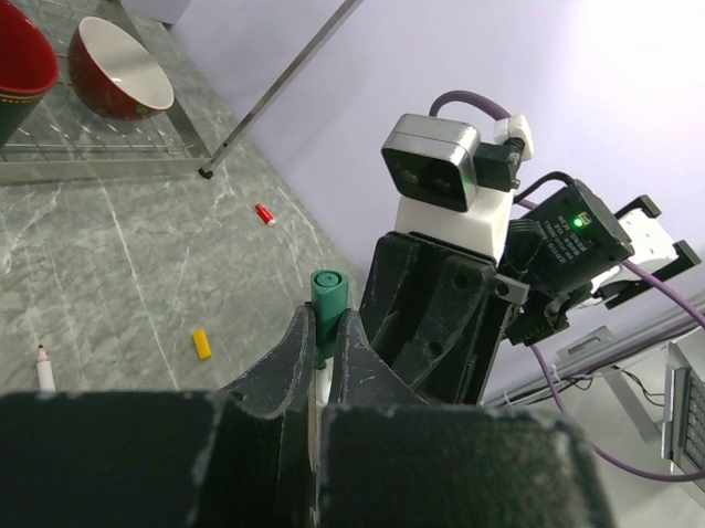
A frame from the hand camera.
Operator: Between the table seen at (132, 275) and the green cap seen at (329, 296), which is further from where the shot was taken?
(A) the green cap
(B) the table
Robot: (B) the table
Operator: hey which is further back, the red-tipped pen seen at (44, 369) or the yellow cap seen at (200, 344)
(A) the red-tipped pen
(B) the yellow cap
Robot: (B) the yellow cap
Operator: For point (637, 478) and the red cap seen at (265, 213), which is farther from the camera?
(A) point (637, 478)
(B) the red cap seen at (265, 213)
Robot: (A) point (637, 478)
Operator: So how far away from us is point (383, 53) in this picture?
(A) 22cm
(B) 41cm
(C) 77cm
(D) 144cm
Robot: (C) 77cm
